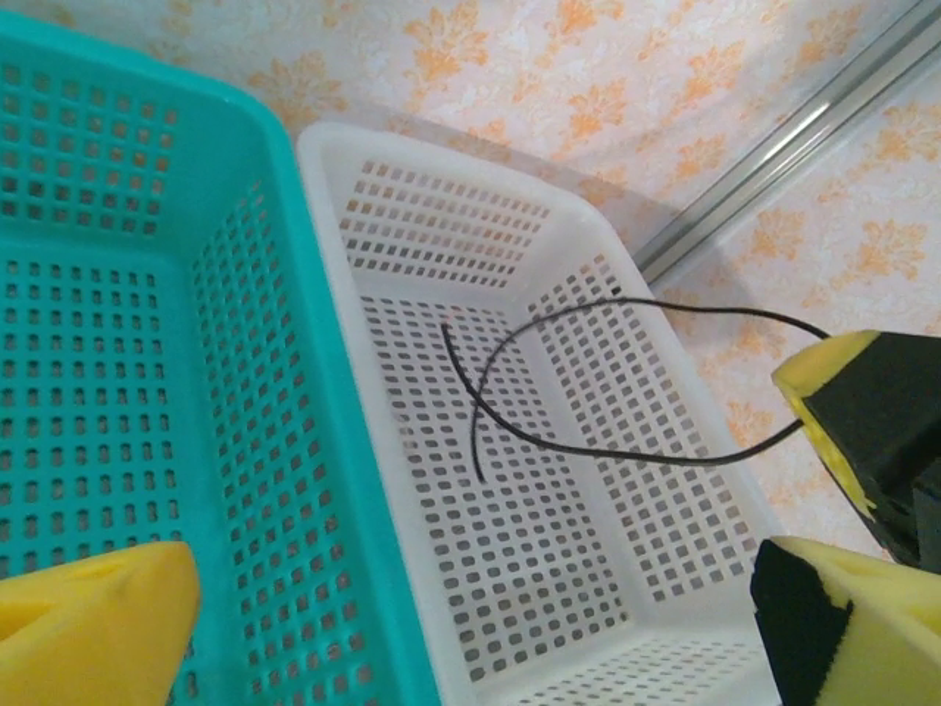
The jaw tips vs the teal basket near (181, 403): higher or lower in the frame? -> lower
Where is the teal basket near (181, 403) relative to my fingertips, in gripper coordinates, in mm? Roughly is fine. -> left: 150, down: 81, forward: 186
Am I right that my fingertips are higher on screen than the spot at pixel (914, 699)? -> yes
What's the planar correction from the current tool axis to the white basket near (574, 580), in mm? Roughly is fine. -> right: 68, down: 224
